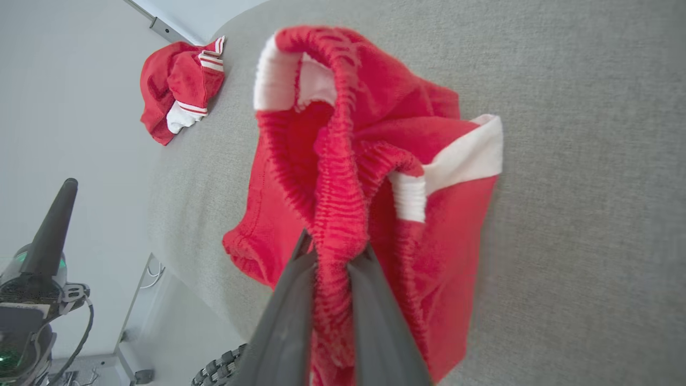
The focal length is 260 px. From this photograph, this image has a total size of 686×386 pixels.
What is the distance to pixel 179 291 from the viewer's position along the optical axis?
3.103 feet

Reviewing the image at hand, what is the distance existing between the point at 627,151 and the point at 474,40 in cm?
11.6

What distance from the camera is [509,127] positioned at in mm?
152

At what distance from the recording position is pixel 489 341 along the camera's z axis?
133 mm

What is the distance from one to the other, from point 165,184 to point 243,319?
0.935 ft

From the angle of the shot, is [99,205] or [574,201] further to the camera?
[99,205]

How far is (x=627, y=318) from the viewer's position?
108 mm

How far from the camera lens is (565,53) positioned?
0.15 metres

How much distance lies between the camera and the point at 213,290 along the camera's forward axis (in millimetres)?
286

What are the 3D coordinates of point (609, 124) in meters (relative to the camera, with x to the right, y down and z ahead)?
(0.138, -0.034, 0.128)

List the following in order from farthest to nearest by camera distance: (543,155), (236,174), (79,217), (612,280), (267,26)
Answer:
(79,217) → (267,26) → (236,174) → (543,155) → (612,280)

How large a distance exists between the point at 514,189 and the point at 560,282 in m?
0.05

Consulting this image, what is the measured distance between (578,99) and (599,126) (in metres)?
0.02

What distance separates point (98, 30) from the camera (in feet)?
2.33

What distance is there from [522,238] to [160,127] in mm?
494

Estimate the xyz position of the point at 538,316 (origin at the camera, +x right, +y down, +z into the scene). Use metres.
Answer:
(0.097, 0.061, 0.125)

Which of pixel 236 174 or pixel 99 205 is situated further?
pixel 99 205

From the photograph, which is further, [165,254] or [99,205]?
[99,205]

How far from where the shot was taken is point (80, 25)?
2.225 ft

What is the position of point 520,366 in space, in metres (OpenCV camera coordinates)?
(0.088, 0.086, 0.124)

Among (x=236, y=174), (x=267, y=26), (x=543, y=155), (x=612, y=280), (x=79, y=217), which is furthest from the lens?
(x=79, y=217)

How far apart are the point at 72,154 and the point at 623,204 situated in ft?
3.63

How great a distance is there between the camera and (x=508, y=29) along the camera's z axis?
17.2cm
